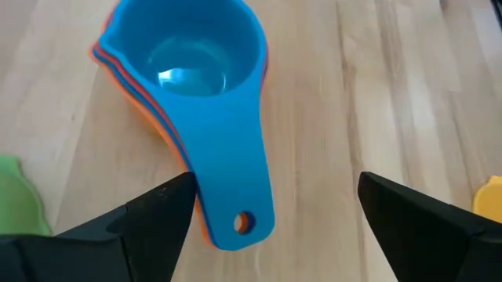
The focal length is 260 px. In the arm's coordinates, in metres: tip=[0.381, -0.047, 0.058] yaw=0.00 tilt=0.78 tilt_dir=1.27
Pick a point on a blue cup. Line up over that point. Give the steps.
Blue cup: pixel (187, 45)
Where the gripper would land: (270, 191)
Gap right in the image ≈ -0.045 m
Gap up in the image ≈ 0.088 m
Image right, in the arm's axes = (cos(yaw), sin(yaw)) = (cos(0.00), sin(0.00)) = (1.000, 0.000)
Image up, in the arm's axes = (-sin(yaw), cos(yaw)) = (0.000, 1.000)
Move = gap right × image right + gap up × image up = -0.045 × (1.000, 0.000) + 0.088 × (0.000, 1.000) = (-0.045, 0.088) m
Target = tip + move = (0.381, -0.047) + (-0.045, 0.088) = (0.336, 0.041) m
Length of the move = √((-0.045)² + 0.088²) = 0.099 m
Lined up before the move (within 0.02 m)? 0.099 ≥ 0.02, so no
